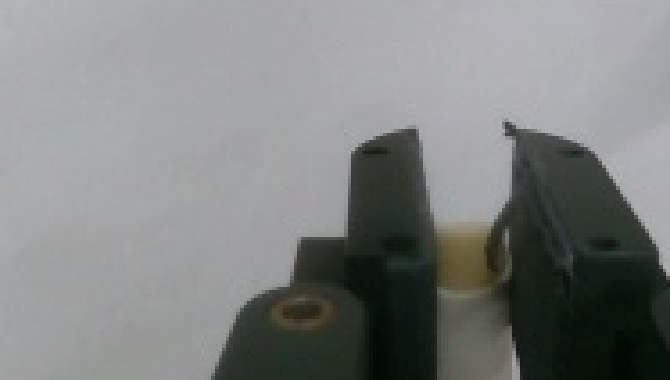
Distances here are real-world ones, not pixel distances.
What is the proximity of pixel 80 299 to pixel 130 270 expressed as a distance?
1.2 cm

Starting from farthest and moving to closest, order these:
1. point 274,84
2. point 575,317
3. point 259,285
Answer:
1. point 274,84
2. point 259,285
3. point 575,317

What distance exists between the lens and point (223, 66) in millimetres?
200

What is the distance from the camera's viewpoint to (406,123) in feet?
0.633

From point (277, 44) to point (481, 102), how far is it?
0.053 m

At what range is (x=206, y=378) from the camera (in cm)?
16.8

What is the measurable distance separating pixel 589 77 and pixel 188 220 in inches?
4.17

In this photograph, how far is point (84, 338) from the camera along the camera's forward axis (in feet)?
0.566

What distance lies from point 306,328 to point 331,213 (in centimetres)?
10.7

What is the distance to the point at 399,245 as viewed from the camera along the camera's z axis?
0.288 feet

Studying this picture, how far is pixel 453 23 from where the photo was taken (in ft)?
0.672

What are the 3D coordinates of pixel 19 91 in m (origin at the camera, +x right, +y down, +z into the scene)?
(-0.075, -0.023, 0.198)

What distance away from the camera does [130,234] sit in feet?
0.598

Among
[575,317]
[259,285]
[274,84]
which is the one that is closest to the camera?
[575,317]

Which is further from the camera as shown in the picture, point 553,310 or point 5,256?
point 5,256

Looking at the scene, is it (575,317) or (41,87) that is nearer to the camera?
(575,317)

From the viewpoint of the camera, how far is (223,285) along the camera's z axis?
177 mm

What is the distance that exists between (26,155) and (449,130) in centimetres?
10.0

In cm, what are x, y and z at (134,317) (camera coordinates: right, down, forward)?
(-4.4, 2.8, 17.4)

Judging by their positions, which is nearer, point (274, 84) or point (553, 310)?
point (553, 310)

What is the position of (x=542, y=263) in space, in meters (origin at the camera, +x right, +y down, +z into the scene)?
(0.024, 0.009, 0.089)

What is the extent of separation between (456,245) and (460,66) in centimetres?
10.1

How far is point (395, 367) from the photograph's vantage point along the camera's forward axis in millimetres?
85
